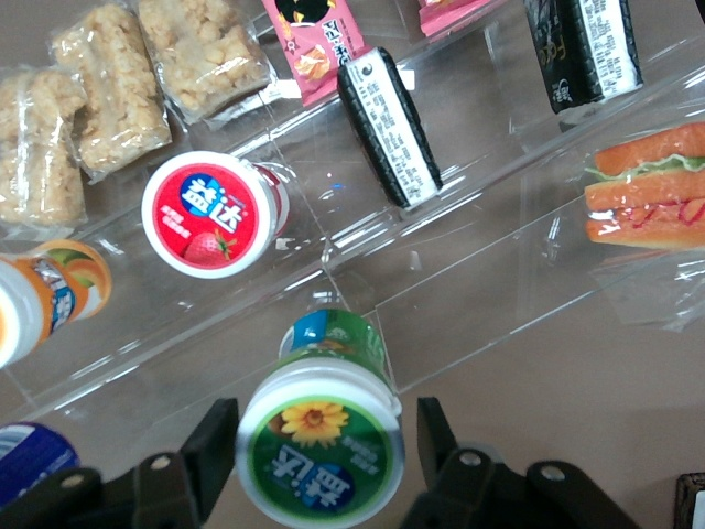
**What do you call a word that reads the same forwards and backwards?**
A palindrome

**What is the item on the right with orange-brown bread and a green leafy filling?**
It is a sandwich in clear plastic wrapping.

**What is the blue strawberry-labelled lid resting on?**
The lid with the strawberry on it is red with a white rim, not blue, and its container is in a clear plastic tray.

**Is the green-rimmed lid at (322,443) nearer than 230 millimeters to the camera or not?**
Yes.

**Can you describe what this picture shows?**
A black robot gripper is reaching toward a green-labelled container near clear plastic trays that hold packaged snacks, small tubs and a wrapped sandwich.

